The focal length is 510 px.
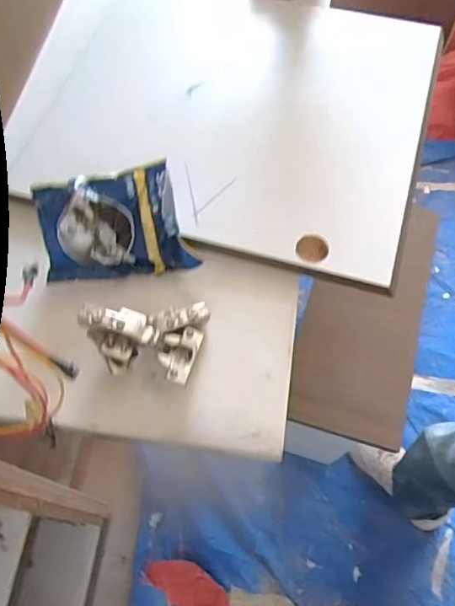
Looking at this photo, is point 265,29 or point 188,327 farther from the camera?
point 265,29

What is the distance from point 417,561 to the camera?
110.8 cm

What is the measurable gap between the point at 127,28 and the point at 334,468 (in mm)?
1005

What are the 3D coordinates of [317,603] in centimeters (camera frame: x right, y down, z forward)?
(19.3, 64.7, 108.3)

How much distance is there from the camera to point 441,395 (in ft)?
4.177

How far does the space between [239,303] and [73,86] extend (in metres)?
0.538

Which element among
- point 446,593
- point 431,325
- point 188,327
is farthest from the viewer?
point 431,325

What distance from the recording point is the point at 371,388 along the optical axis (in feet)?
2.774

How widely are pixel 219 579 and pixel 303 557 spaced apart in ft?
0.634

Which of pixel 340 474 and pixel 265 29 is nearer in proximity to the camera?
pixel 265 29

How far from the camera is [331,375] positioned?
0.843 meters

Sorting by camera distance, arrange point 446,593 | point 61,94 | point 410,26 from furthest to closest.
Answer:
1. point 446,593
2. point 61,94
3. point 410,26

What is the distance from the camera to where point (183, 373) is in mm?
487

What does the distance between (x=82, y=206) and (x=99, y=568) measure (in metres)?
0.929

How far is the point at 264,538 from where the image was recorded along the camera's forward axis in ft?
3.766

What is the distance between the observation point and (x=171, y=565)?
1094 millimetres

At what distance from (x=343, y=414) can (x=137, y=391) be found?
44.8 centimetres

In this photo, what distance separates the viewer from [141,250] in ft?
1.798

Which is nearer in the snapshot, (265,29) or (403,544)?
(265,29)

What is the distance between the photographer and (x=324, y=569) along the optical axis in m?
1.115

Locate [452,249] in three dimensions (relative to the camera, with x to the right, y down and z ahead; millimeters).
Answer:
(647, -153, 1469)

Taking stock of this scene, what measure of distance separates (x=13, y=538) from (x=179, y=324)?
45.4 cm

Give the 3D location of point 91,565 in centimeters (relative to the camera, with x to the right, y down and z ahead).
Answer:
(-30.5, 58.9, 112.8)
